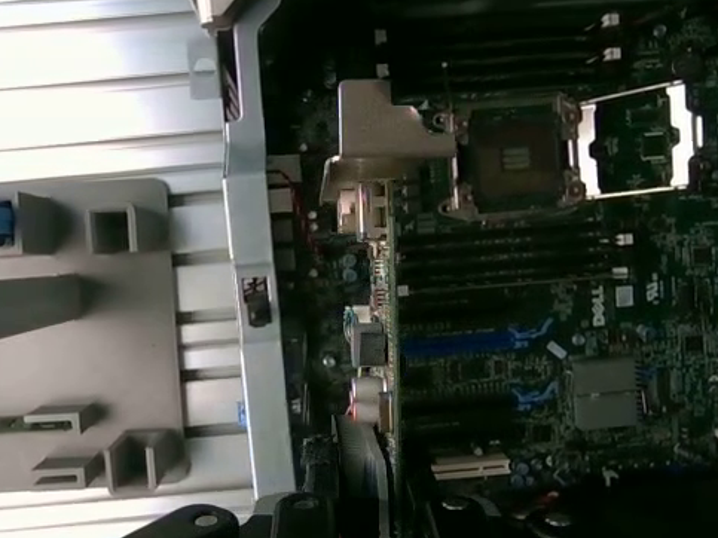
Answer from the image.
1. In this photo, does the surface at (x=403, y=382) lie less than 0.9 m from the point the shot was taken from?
yes
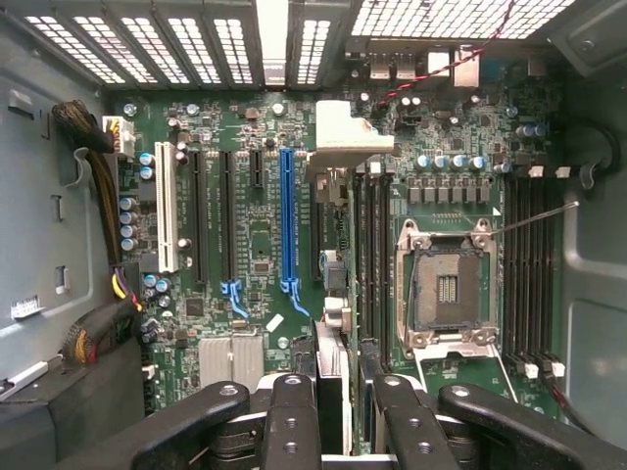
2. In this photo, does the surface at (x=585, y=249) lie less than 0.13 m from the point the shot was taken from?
no
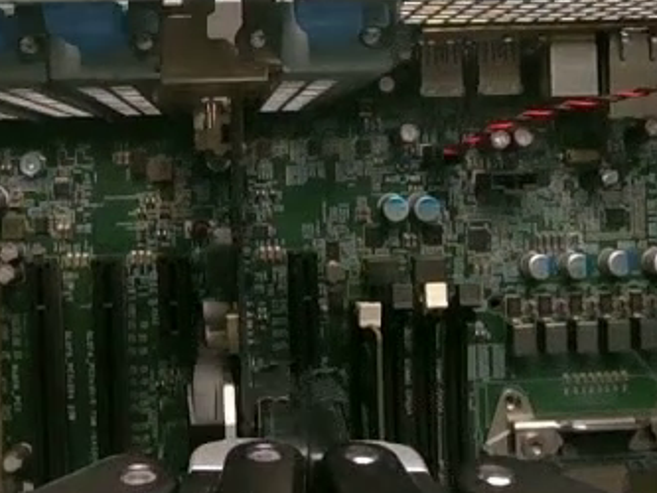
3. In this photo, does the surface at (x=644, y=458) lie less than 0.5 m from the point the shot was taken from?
yes
